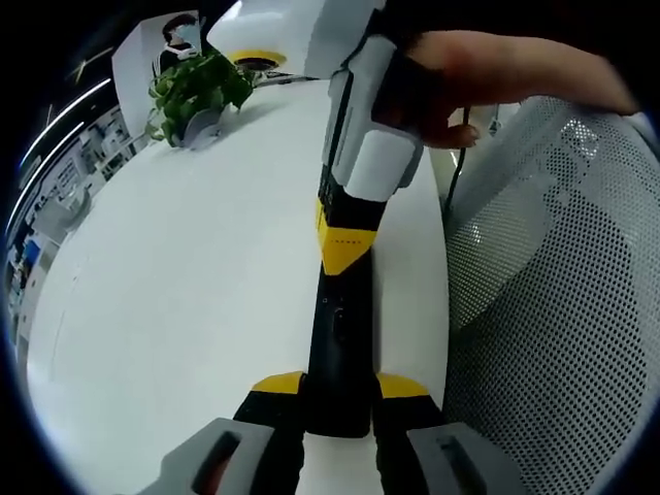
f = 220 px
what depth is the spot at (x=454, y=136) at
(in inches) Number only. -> 3.7
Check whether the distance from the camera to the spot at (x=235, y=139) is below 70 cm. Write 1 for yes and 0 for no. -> 1
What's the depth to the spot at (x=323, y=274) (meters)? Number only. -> 0.153
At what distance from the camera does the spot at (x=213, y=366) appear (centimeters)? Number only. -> 12.4
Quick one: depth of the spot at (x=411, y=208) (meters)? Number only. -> 0.212
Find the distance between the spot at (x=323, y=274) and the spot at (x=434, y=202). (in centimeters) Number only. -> 15.4
